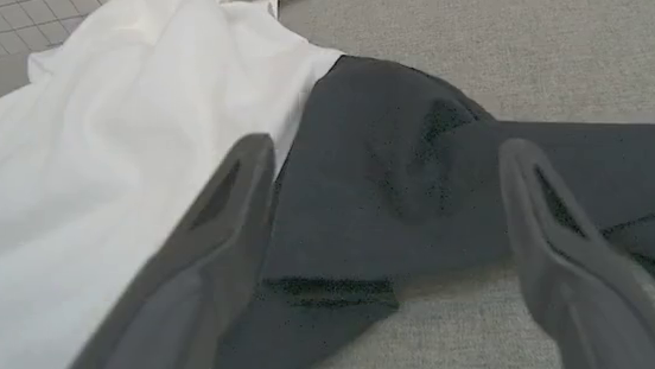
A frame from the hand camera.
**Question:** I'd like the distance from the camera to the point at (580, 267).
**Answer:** 8.0 cm

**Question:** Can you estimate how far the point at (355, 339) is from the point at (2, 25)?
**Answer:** 111.6 cm

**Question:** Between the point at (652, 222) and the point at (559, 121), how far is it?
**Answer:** 6.2 cm

